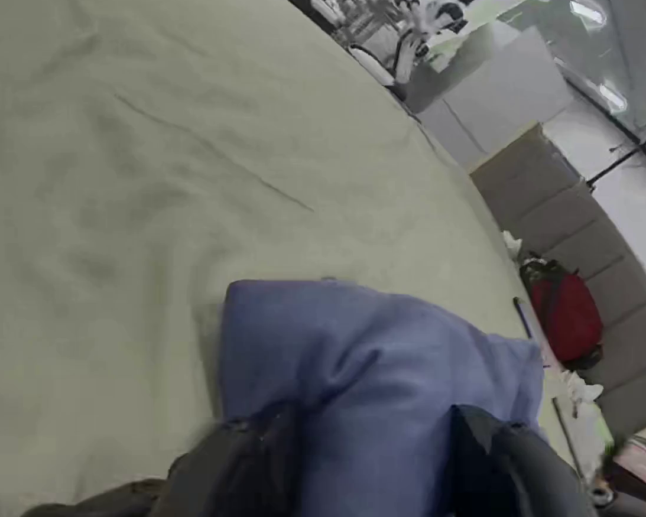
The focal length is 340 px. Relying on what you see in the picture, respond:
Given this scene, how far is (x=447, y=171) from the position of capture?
2.853 feet

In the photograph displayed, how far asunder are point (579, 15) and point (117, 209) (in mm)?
8703

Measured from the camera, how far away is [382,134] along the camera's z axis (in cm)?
52.2

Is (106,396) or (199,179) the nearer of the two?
(106,396)

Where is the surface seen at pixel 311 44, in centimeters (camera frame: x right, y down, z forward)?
(-3.5, -39.9, 55.3)

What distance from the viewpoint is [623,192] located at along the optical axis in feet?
14.567

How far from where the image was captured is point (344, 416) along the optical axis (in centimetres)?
9.6

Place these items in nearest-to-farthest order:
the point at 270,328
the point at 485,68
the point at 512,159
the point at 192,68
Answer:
the point at 270,328
the point at 192,68
the point at 512,159
the point at 485,68

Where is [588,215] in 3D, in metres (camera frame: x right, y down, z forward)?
(0.828, -0.143, 0.827)

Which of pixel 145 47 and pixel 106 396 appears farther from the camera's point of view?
pixel 145 47

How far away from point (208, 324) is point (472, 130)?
3570mm

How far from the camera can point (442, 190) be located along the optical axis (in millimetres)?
645

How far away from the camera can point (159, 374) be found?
100 millimetres

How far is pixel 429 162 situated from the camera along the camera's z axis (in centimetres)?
72.0

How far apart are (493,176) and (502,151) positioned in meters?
0.119

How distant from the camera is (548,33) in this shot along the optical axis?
16.703 feet

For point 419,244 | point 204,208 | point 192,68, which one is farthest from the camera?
point 419,244

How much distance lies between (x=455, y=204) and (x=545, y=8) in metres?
7.747

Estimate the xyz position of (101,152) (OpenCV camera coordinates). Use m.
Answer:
(-0.101, -0.047, 0.127)

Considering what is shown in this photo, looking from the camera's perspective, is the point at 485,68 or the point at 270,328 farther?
the point at 485,68

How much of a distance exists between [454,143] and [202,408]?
3601 mm

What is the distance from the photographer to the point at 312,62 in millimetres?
479

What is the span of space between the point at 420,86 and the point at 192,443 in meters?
3.790
